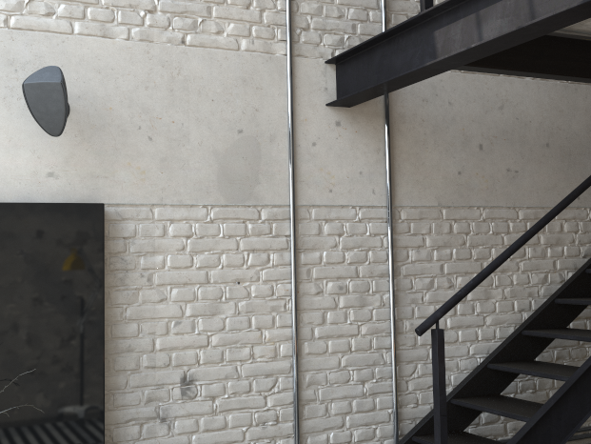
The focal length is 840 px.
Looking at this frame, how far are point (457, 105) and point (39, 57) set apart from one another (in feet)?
7.48

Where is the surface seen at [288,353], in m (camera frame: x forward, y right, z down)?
(4.32, -0.03, 0.67)

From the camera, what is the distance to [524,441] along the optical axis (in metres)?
3.76

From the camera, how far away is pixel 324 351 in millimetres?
4396

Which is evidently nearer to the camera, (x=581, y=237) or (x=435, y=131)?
(x=435, y=131)

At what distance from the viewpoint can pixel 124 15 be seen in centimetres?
407

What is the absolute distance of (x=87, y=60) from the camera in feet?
13.1

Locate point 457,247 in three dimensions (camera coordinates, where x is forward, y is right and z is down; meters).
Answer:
(4.76, 0.92, 0.14)

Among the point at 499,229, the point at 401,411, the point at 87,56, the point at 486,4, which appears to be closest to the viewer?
the point at 486,4

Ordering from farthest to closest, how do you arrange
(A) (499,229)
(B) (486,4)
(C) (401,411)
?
(A) (499,229), (C) (401,411), (B) (486,4)

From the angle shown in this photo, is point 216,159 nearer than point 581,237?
Yes

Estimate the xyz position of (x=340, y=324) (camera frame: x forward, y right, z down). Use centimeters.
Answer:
(444, 24, 54)

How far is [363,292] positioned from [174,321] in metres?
1.02

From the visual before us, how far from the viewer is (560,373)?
4.04 m

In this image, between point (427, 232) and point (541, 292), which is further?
point (541, 292)

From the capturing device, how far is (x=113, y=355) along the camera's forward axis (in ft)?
13.1

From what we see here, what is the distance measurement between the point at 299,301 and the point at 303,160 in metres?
0.73

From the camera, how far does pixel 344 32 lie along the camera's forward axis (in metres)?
4.55

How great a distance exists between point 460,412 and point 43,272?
2.22 metres

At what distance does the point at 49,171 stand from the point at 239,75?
1039 mm

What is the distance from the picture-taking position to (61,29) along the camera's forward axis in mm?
3949

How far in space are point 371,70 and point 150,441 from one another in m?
2.05

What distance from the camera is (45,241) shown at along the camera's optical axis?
3.79m
